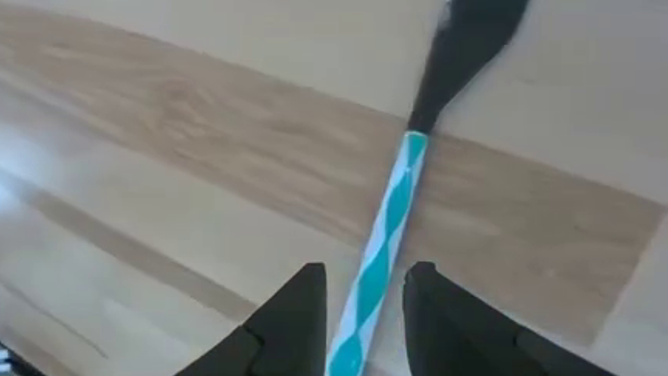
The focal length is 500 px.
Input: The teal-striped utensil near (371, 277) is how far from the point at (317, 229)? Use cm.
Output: 2.5 centimeters
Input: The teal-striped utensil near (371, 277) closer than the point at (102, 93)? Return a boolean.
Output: true
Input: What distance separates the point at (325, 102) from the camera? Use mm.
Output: 152 millimeters
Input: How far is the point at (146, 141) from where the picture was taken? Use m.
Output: 0.195 meters
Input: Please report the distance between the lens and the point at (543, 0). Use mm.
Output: 117 millimeters
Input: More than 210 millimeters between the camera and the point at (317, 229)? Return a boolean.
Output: false
